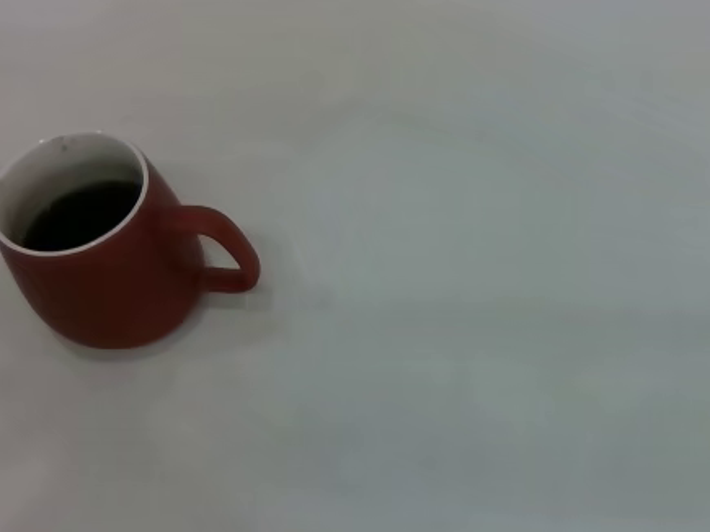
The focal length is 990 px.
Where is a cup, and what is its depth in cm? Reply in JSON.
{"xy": [95, 261], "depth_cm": 50.4}
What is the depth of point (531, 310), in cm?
58.6
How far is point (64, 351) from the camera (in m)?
0.57
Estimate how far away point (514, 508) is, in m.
0.52
